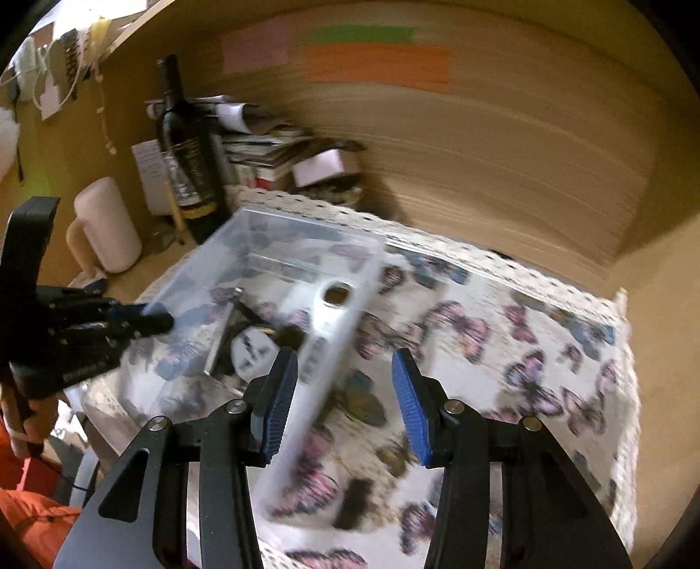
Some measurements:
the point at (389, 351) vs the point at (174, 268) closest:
the point at (389, 351)
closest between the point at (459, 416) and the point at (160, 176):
the point at (459, 416)
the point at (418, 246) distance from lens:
33 cm
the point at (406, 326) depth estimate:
26 cm
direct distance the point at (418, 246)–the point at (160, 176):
43 cm
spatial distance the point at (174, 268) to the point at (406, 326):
31 cm
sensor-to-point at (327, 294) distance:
24 cm
